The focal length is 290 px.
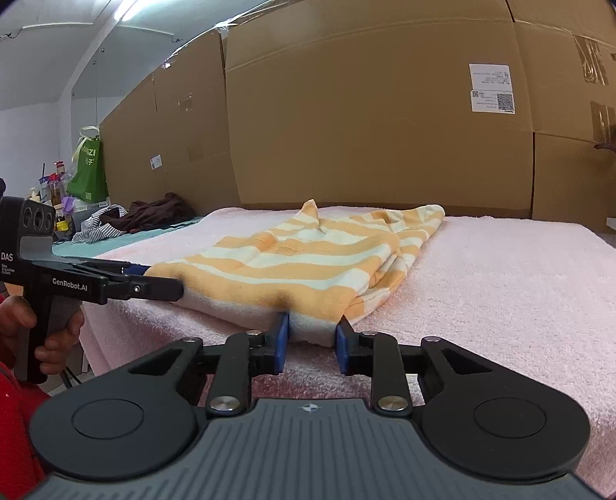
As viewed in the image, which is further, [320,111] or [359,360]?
[320,111]

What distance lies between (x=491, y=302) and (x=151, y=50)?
84.90 inches

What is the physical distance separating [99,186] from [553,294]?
60.68 inches

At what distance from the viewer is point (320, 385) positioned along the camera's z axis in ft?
0.40

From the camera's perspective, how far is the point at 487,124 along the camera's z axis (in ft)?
1.21

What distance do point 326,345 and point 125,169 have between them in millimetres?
1159

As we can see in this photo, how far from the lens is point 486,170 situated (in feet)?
1.31

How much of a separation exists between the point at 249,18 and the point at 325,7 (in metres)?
0.21

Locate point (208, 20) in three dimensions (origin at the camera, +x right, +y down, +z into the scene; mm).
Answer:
(-638, -1426, 1256)

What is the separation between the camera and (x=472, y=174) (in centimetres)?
41.6

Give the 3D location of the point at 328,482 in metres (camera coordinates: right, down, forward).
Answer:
(0.003, 0.038, 0.036)

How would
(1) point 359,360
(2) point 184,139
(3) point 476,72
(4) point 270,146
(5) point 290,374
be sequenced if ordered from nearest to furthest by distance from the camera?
(1) point 359,360 < (5) point 290,374 < (3) point 476,72 < (4) point 270,146 < (2) point 184,139

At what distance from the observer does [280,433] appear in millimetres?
48

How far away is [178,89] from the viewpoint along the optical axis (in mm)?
674

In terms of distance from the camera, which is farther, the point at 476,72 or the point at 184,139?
the point at 184,139

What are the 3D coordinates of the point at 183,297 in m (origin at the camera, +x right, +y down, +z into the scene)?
(-0.087, 0.031, 0.178)

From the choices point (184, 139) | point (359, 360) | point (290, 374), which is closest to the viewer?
point (359, 360)

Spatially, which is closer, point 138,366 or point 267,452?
point 267,452

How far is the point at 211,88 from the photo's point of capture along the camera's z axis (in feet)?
2.02

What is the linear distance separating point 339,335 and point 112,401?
86 mm

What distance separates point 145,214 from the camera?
71.8 centimetres

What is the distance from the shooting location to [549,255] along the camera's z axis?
0.758ft

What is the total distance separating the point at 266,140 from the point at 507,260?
1.679ft
